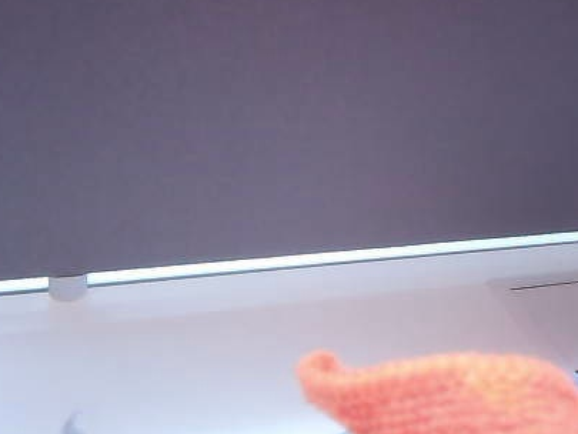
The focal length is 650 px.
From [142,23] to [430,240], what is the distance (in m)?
0.269

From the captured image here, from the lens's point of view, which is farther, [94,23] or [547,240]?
[547,240]

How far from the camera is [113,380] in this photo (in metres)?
0.368

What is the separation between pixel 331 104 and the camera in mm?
372

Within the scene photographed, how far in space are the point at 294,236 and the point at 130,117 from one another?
14.4cm

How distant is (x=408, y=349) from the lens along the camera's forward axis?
0.429 metres

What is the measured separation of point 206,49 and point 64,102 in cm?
7.5

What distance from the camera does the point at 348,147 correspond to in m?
0.398

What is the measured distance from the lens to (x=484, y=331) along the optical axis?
456mm

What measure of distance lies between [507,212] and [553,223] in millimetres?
53

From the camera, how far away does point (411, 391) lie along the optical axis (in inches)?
3.33

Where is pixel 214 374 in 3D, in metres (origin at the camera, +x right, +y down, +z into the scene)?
(-0.044, 0.093, 0.384)

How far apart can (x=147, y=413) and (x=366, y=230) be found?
18.9 cm

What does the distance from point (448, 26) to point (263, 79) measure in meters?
0.110

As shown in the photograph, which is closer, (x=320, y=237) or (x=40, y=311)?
(x=40, y=311)

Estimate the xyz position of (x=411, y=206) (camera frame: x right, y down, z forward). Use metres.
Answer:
(0.085, -0.007, 0.449)

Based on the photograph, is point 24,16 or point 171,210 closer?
point 24,16

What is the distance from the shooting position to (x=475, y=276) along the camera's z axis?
50.2 centimetres

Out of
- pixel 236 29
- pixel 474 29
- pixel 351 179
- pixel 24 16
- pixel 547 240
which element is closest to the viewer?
pixel 24 16

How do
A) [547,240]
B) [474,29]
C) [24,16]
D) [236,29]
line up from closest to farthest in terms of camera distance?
1. [24,16]
2. [236,29]
3. [474,29]
4. [547,240]

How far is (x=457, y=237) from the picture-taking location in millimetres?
489

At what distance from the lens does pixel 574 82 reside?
1.386ft

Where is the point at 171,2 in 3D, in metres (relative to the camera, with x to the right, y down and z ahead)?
(-0.055, -0.101, 0.305)
